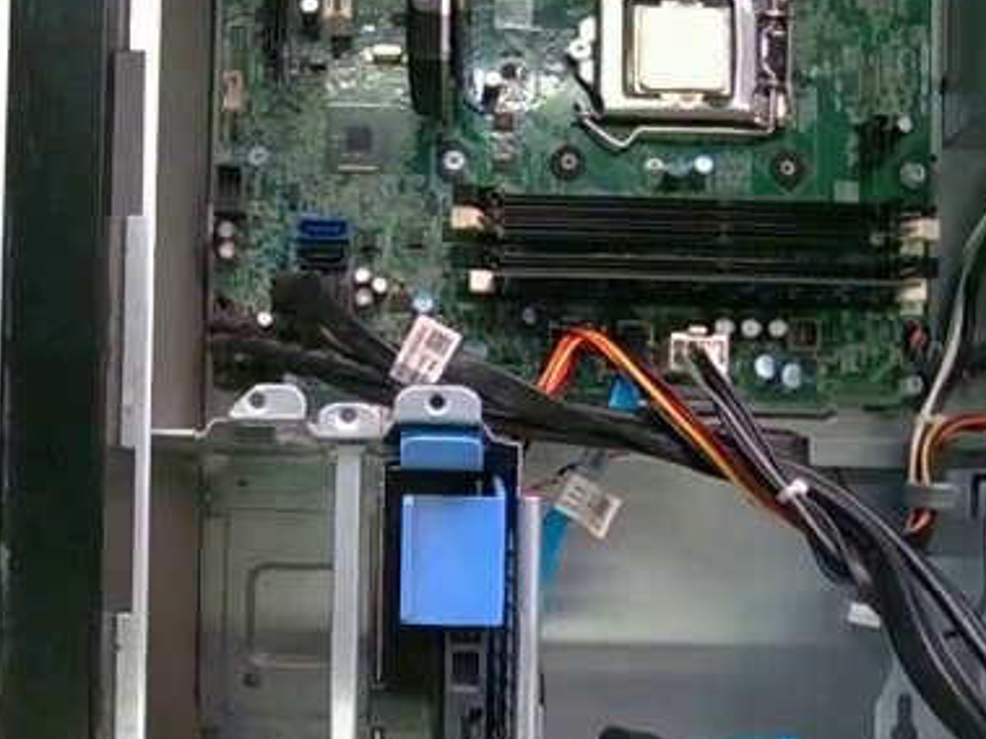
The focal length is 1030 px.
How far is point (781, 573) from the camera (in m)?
0.367
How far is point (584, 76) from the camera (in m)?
0.348
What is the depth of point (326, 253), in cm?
34.0
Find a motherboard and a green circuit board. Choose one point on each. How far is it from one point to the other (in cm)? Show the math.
Motherboard: pixel (542, 87), depth ≈ 34.9 cm
Green circuit board: pixel (323, 139), depth ≈ 34.7 cm
Difference across the image ≈ 7.6 cm
Depth difference = 34.9 - 34.7 = 0.2 cm
Straight-line distance = √(difference across the image² + depth difference²) = √(7.6² + 0.2²) = 7.6 cm
